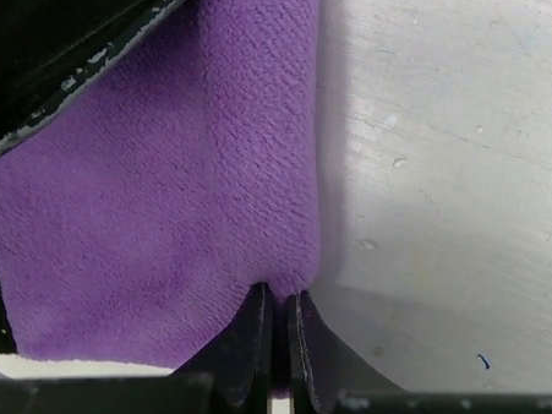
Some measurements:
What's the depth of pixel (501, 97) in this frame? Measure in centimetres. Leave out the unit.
11
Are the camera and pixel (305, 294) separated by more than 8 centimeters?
Yes
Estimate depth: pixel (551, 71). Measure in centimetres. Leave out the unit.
11
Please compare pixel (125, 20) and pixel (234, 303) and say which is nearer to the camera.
pixel (125, 20)
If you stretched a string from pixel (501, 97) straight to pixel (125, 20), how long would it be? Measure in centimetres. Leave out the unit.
8
